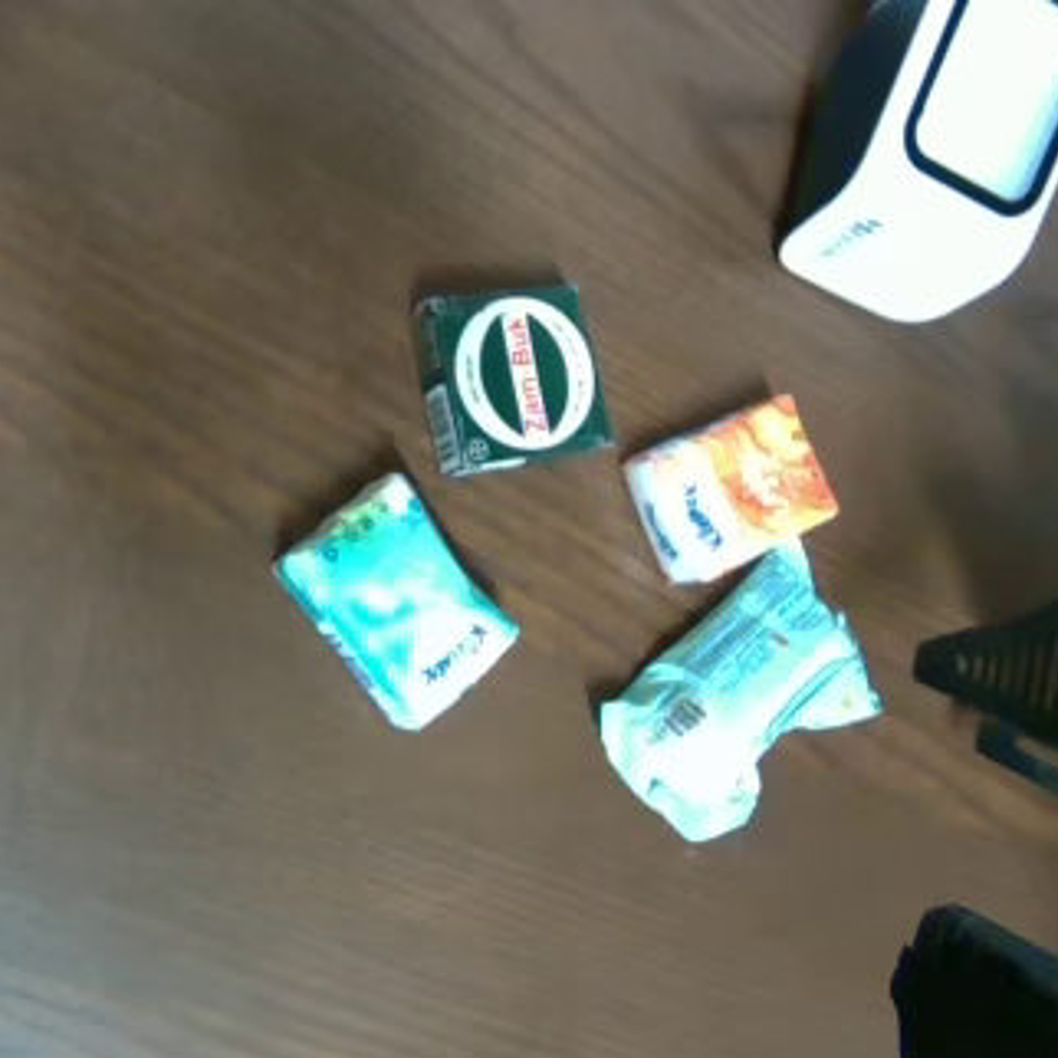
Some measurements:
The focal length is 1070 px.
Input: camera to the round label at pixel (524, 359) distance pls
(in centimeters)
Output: Roughly 39.2 centimeters from the viewpoint.
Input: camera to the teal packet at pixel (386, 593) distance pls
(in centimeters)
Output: Roughly 36.0 centimeters from the viewpoint.
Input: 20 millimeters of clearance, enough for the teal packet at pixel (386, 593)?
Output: No
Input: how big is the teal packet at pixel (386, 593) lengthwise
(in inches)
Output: Looks like 3.0 inches.
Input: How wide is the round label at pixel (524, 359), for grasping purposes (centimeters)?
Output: Maybe 5.4 centimeters.
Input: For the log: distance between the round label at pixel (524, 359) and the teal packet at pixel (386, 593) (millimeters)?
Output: ~105 millimeters
